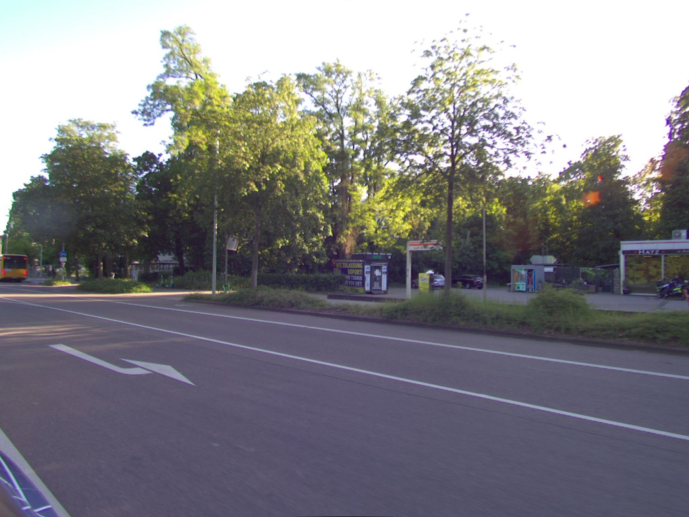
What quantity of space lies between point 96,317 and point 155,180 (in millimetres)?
28932

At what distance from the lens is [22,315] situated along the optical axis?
14.2 meters

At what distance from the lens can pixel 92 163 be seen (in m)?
33.2

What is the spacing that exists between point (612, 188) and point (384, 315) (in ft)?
141

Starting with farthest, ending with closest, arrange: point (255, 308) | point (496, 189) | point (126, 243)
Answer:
point (126, 243) > point (255, 308) > point (496, 189)

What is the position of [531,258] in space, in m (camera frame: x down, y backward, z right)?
(-0.04, -59.14, 25.89)

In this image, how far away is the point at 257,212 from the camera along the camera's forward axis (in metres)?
19.0

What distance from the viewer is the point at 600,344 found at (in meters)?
9.90

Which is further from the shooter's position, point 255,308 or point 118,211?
point 118,211

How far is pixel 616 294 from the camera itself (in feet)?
109

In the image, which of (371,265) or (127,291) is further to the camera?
(371,265)

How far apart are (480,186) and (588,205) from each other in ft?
138

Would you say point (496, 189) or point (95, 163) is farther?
point (95, 163)

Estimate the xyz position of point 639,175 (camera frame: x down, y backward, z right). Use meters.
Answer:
(-14.66, -77.73, 53.79)

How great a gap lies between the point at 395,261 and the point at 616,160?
2796cm

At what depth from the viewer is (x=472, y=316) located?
1243 cm

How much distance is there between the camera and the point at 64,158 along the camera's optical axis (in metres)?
32.7

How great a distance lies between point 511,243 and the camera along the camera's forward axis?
167 feet

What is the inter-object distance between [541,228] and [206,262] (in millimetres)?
38779

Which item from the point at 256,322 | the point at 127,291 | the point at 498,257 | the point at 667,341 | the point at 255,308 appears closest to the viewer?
the point at 667,341

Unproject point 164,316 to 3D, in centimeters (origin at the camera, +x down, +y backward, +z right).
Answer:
(188, -1428, -594)

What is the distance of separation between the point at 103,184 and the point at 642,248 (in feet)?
136

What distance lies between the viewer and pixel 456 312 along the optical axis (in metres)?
12.7
